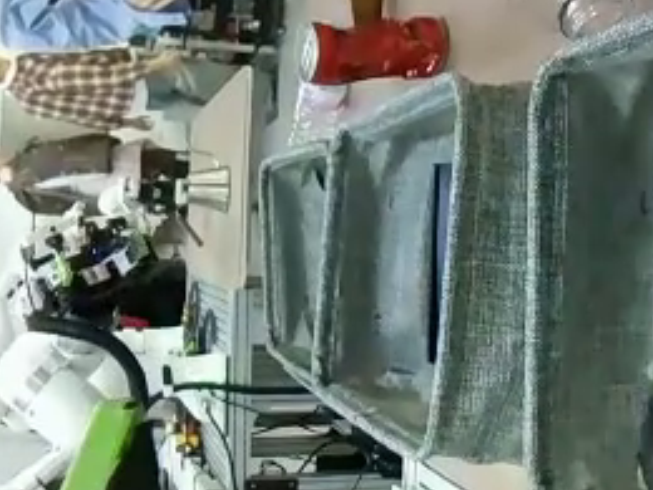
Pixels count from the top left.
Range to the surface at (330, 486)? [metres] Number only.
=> 2.406
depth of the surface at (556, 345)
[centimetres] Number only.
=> 41.7
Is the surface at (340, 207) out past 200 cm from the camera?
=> nope
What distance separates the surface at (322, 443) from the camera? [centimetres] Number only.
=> 250.3
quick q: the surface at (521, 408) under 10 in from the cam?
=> nope
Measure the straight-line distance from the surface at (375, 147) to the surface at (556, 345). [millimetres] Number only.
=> 354
